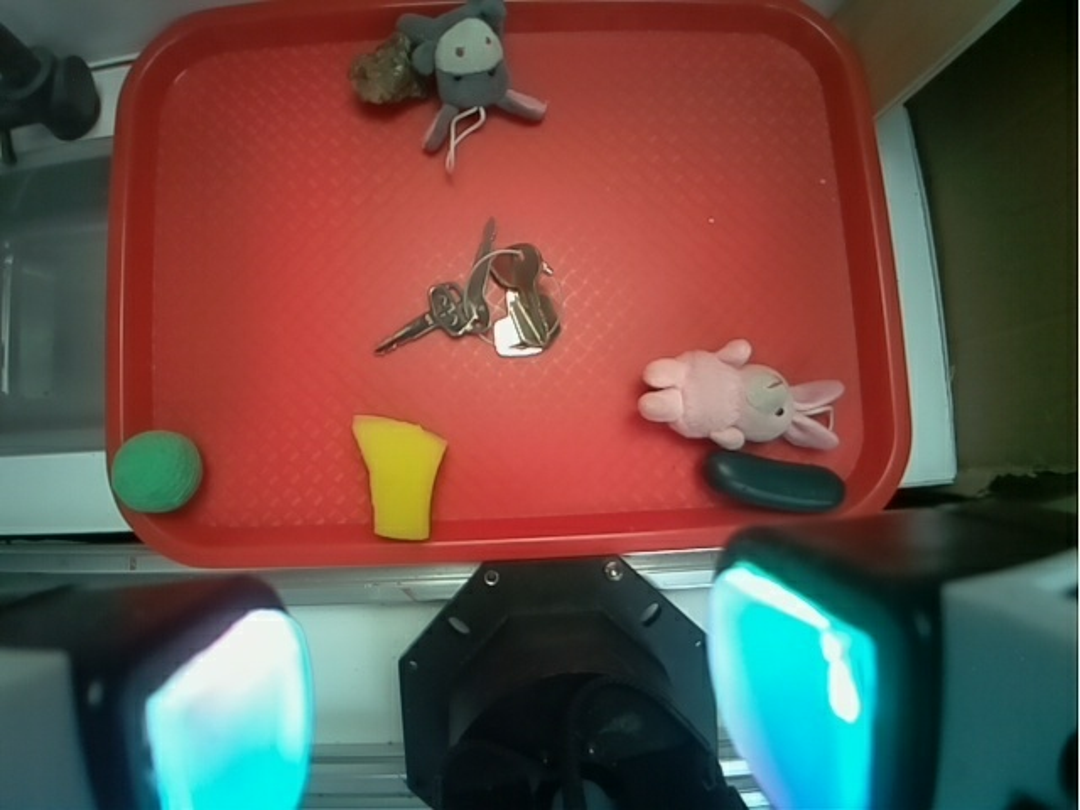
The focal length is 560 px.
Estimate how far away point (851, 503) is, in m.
0.271
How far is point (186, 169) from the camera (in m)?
0.287
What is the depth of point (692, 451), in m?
0.280
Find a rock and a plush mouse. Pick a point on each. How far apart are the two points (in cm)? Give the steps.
Rock: at (383, 71), depth: about 27.1 cm
Plush mouse: at (466, 61), depth: about 26.1 cm
Difference in the image plane: about 4.2 cm
Depth difference = 27.1 - 26.1 = 1.0 cm
Distance = sqrt(difference in the image plane^2 + depth difference^2) = sqrt(4.2^2 + 1.0^2) = 4.3 cm
